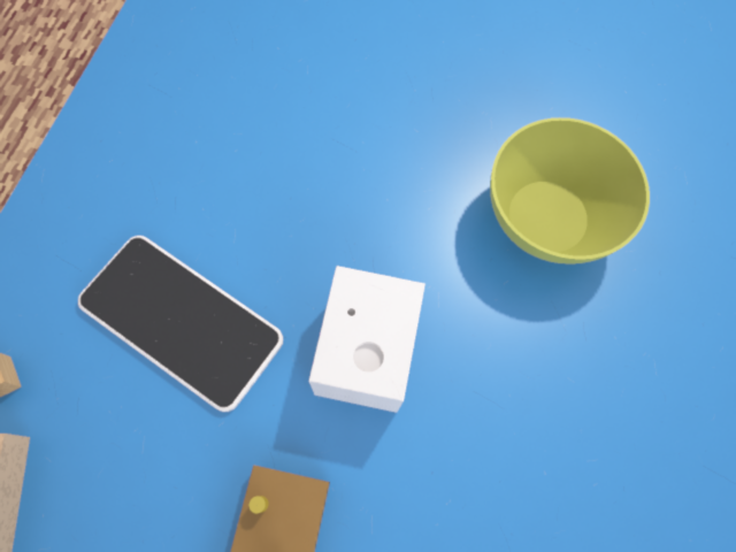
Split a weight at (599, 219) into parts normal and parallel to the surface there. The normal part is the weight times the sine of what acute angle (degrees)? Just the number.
35
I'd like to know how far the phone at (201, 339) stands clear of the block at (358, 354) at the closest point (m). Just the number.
0.031
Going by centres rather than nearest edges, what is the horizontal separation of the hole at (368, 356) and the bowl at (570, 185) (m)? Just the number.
0.187
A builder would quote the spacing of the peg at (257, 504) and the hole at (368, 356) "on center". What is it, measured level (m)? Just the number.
0.109
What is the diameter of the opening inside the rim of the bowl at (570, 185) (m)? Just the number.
0.106
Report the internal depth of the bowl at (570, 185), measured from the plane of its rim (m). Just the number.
0.050
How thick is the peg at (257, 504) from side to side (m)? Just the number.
0.010
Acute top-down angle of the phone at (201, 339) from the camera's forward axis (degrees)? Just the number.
59
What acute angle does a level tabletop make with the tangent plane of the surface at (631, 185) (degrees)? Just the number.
75
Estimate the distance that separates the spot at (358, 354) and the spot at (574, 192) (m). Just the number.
0.226
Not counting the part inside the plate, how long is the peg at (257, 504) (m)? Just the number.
0.015
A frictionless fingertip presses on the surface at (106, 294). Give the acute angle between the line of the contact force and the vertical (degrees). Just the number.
0
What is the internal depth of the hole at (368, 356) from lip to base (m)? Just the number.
0.005
